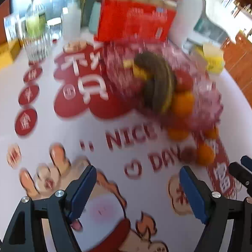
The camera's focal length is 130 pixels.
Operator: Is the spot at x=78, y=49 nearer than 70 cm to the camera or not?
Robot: yes
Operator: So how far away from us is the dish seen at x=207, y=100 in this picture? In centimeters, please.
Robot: 25.7
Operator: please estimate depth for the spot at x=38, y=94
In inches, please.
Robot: 8.9
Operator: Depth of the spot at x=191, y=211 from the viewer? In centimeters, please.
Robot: 18.2
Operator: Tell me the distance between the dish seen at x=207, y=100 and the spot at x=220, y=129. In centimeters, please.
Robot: 10.6
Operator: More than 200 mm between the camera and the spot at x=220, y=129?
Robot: yes
